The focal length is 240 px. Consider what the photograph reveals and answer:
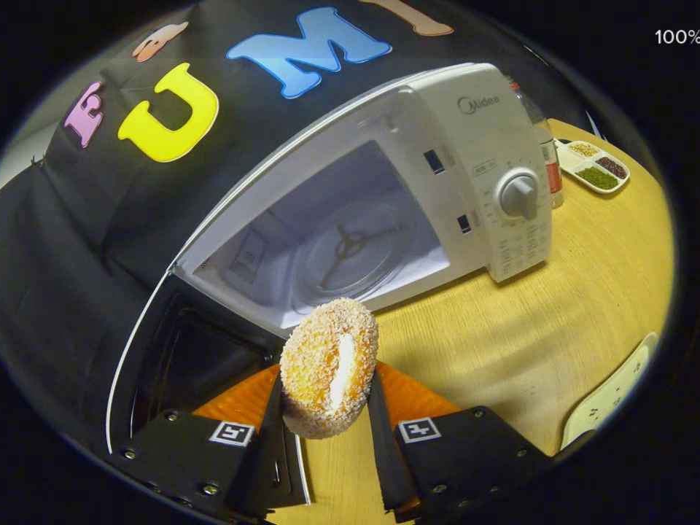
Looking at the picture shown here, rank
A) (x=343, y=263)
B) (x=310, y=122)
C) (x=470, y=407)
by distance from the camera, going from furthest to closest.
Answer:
1. (x=310, y=122)
2. (x=343, y=263)
3. (x=470, y=407)

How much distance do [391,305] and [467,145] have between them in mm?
252

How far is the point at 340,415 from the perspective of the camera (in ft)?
0.308

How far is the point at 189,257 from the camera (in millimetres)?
236

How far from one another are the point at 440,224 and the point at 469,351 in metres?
0.157

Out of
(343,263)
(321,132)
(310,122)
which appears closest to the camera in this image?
(321,132)

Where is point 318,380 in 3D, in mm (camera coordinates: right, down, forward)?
(-15, 68, 104)

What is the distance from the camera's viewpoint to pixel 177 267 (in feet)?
0.807

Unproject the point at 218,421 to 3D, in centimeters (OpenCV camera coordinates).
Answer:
(-4.7, 6.8, 5.7)

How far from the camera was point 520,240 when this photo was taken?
182 mm

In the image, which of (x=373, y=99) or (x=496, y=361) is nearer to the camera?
(x=373, y=99)

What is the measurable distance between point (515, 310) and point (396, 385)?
0.639 ft

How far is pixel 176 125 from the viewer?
0.367 metres

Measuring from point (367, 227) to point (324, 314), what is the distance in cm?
27.6

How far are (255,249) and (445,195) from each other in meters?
0.369

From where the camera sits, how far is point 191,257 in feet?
0.775

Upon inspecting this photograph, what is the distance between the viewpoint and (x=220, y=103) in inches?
14.42

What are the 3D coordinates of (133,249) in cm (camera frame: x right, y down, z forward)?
(-75.0, -6.1, 54.8)

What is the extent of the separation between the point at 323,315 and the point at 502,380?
20.3cm

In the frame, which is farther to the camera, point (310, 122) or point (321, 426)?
point (310, 122)

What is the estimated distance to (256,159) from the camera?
48.4 cm

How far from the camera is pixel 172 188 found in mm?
479
